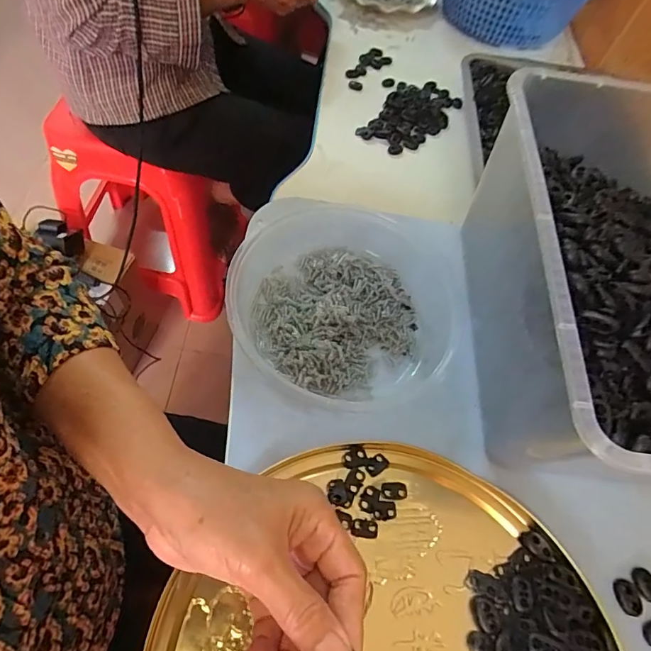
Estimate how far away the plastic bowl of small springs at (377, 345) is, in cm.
38.6
